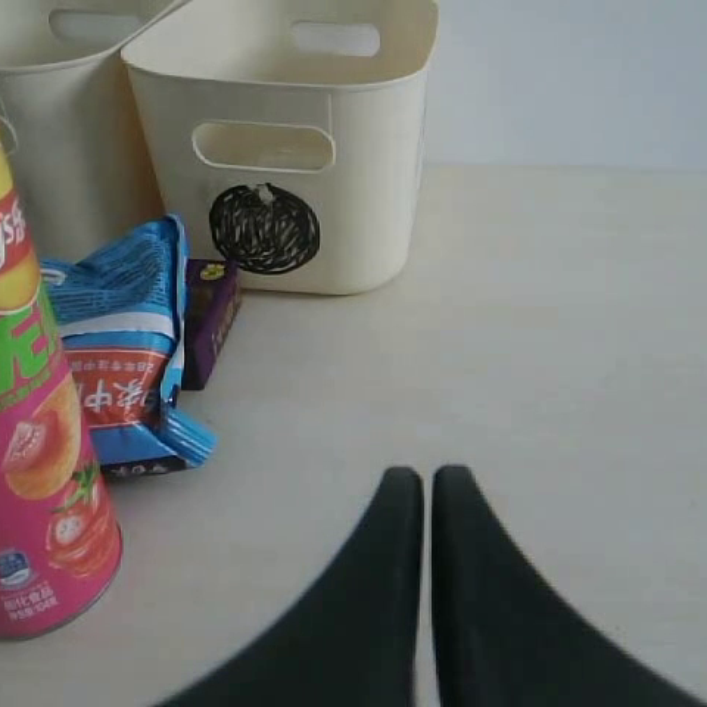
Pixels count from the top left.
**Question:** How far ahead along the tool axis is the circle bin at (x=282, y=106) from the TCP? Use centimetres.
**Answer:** 30 centimetres

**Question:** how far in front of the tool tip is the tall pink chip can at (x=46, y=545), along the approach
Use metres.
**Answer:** 0.11 metres

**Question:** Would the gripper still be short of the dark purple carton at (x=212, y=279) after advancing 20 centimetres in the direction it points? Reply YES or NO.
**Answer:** YES

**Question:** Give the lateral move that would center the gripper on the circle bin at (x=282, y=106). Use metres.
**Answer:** 0.08 metres to the left

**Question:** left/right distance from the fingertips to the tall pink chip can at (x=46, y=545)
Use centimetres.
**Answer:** 14 centimetres to the left

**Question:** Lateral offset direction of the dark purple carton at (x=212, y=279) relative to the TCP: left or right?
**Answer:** left

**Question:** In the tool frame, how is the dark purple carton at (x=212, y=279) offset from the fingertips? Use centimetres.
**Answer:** 13 centimetres to the left; 5 centimetres down; 31 centimetres forward

